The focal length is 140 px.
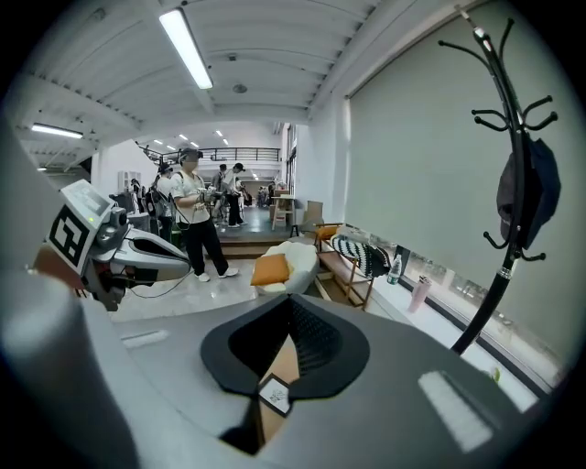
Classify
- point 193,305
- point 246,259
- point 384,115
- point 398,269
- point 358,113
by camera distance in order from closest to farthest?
point 398,269, point 384,115, point 193,305, point 358,113, point 246,259

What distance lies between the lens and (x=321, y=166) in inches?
83.26

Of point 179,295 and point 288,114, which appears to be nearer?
point 179,295

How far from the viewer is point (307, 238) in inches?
84.24

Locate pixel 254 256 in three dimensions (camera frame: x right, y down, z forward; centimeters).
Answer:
(-66.3, 47.9, 234.8)

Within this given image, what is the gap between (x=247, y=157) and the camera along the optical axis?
4.694m

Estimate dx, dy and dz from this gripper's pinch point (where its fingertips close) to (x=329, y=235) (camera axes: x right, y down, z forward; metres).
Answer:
(0.387, 0.021, 1.280)

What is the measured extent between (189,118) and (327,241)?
11.262 ft

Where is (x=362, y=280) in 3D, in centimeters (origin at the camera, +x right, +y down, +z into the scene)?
(58.4, 43.5, 104.2)

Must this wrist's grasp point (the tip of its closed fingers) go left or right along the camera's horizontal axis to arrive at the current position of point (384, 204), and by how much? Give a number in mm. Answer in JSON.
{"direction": "right", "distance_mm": 893}

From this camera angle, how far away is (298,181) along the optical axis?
3535mm

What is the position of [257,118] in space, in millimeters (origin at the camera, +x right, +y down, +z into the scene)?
(-679, -2185, 2286)

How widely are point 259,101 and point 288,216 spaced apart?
103.10 inches

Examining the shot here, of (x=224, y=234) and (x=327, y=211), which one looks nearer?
(x=327, y=211)

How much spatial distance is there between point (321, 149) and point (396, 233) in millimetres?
1723

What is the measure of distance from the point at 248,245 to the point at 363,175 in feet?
7.377

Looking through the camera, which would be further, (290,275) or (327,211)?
(327,211)

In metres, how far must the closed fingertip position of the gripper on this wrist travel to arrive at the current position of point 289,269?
1.557

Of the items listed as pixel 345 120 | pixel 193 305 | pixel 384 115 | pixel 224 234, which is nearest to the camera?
pixel 384 115

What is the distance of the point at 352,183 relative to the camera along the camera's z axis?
1.656m

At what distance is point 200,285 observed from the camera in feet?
5.044

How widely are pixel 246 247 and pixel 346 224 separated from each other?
5.965ft

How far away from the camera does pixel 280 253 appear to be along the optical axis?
1.920m

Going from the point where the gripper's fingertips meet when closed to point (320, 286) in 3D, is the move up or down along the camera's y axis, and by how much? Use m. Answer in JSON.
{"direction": "down", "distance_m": 0.601}

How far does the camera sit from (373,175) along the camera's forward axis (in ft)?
4.259

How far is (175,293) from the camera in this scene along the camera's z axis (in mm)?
1297

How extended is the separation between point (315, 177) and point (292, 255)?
1.467 meters
